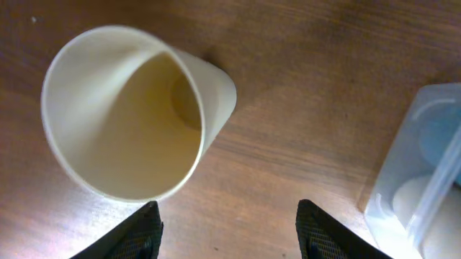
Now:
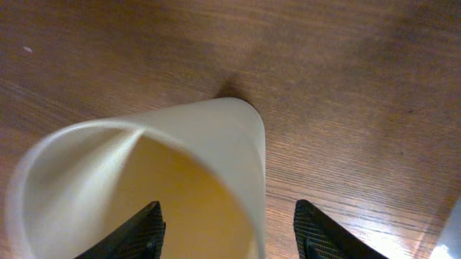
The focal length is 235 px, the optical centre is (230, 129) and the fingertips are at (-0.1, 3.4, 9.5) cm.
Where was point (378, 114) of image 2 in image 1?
[328, 82]
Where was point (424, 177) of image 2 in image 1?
[364, 136]
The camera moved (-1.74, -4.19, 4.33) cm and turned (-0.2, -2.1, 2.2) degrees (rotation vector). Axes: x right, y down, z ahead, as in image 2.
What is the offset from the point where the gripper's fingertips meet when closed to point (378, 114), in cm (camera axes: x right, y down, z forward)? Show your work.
Same point in image 1: (328, 82)
Lens distortion: small
With the camera's turn undone = (328, 82) rotated by (0.2, 2.1, -2.2) degrees = (336, 76)
Shift in x = 336 − 378 = -42 px
Pixels from centre = 336 − 230 = 106 px
Depth = (focal length × move right − pixels from centre × move ahead) / shift = (235 × (-1.74) − 106 × 4.33) / (-42) = (-408.9 − 458.98) / (-42) = -867.88 / (-42) = 20.7 cm
Right of the camera ≈ 13.2 cm
Down from the camera ≈ -1.4 cm
Offset = (right, down, depth) − fingertips = (13.2, -1.4, 20.7) − (-0.1, 3.4, 9.5) = (13.3, -4.8, 11.2) cm
Between the fingers? no
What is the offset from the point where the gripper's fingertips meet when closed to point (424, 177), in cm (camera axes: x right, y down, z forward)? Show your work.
Same point in image 1: (364, 136)
Lens distortion: small
With the camera's turn undone = (364, 136) rotated by (0.2, 2.1, -2.2) degrees = (376, 130)
Shift in x = 376 − 424 = -48 px
Pixels from centre = 376 − 230 = 146 px
Depth = (focal length × move right − pixels from centre × move ahead) / shift = (235 × (-1.74) − 146 × 4.33) / (-48) = (-408.9 − 632.18) / (-48) = -1041.08 / (-48) = 21.7 cm
Right of the camera ≈ 18.2 cm
Down from the camera ≈ 4.4 cm
Offset = (right, down, depth) − fingertips = (18.2, 4.4, 21.7) − (-0.1, 3.4, 9.5) = (18.3, 1.0, 12.2) cm
Between the fingers? no
